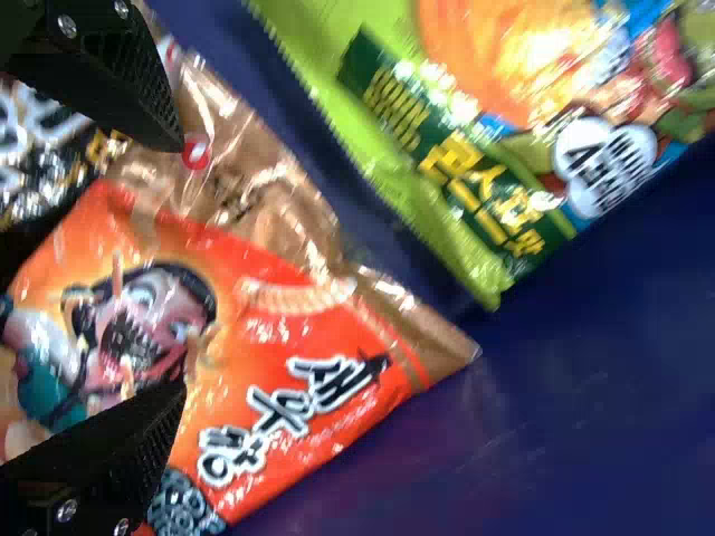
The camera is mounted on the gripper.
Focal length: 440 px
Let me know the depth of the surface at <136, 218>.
Looks like 181 mm.
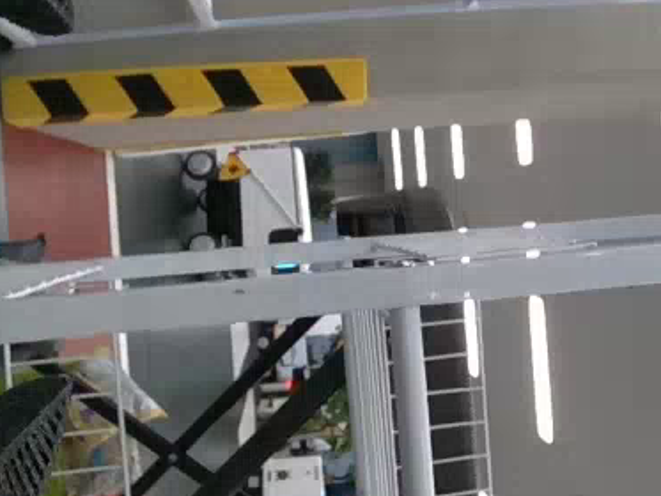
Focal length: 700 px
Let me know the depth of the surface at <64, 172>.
Looks like 1939 mm.
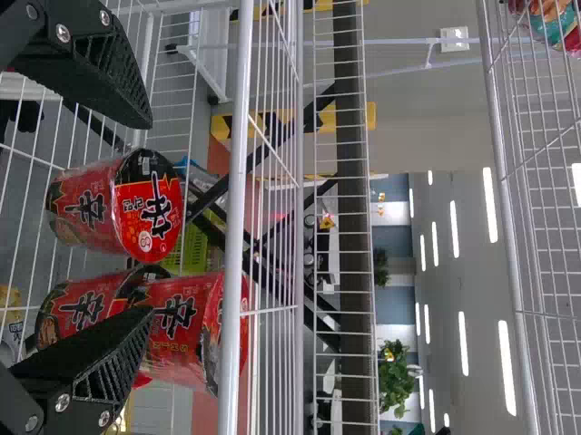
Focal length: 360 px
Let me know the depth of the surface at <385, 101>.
Looks like 1619 mm.
